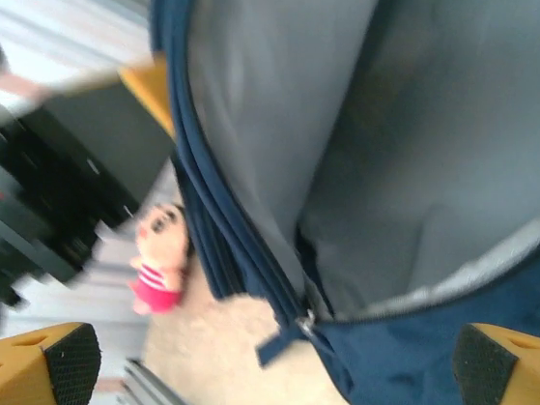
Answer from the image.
From the look of it, the doll near 158,260 is 60.0 centimetres from the camera.
Seen from the camera, pixel 248,336 lies further off than pixel 71,333 by about 39.4 centimetres.
As the crow flies, pixel 211,327 to the doll near 158,260 is 13.5 centimetres.
Measured from the camera, the closer of pixel 114,194 and pixel 0,141 is pixel 0,141.
